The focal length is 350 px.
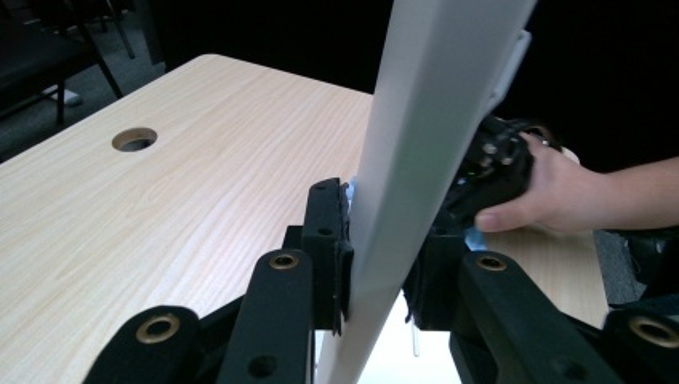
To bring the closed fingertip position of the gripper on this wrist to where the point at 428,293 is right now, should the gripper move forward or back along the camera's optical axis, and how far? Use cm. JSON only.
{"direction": "back", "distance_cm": 3.1}

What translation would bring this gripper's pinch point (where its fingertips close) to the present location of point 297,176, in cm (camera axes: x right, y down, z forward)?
(-5.6, -2.5, 27.2)

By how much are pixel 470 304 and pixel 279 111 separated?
44.6cm

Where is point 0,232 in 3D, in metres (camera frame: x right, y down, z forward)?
(-0.301, 0.036, 0.307)

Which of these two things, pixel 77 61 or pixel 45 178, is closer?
pixel 45 178

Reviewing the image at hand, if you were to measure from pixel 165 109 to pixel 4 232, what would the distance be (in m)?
0.225

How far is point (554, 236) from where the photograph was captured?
35.3 centimetres

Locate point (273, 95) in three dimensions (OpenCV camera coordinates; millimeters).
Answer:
(-98, -144, 513)

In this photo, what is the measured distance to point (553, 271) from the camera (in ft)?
1.051

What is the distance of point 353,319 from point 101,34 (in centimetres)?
261.9

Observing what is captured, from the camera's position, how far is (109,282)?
11.02 inches

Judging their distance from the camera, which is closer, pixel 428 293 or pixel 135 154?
pixel 428 293

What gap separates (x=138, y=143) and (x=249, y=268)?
0.854 feet

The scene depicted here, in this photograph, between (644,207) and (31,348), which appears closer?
(31,348)

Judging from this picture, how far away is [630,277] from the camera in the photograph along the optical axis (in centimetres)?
112.6

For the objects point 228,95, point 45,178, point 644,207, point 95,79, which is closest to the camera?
point 644,207

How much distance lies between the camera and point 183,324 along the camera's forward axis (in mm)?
60

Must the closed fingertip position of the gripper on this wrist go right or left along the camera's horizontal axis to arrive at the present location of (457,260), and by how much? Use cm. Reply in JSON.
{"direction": "right", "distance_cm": 1.8}

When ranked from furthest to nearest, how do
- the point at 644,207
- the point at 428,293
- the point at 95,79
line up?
the point at 95,79, the point at 644,207, the point at 428,293

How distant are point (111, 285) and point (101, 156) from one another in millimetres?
182

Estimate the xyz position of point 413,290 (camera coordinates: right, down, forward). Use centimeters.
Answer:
(1.8, 2.4, 8.5)

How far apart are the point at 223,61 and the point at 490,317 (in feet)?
2.020

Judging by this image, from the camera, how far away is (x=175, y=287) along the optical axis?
281 mm

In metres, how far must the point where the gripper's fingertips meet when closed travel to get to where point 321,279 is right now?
0.038

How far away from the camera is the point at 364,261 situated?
0.074 m

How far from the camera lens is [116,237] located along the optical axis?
12.26 inches

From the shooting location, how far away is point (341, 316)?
87mm
